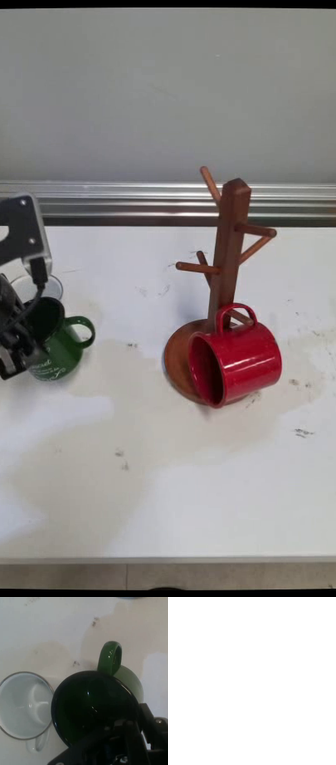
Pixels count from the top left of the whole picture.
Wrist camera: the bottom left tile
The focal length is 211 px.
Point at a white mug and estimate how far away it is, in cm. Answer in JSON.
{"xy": [23, 706], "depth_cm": 33.9}
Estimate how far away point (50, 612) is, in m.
0.346
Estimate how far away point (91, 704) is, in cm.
22.7
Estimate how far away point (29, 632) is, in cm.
35.2
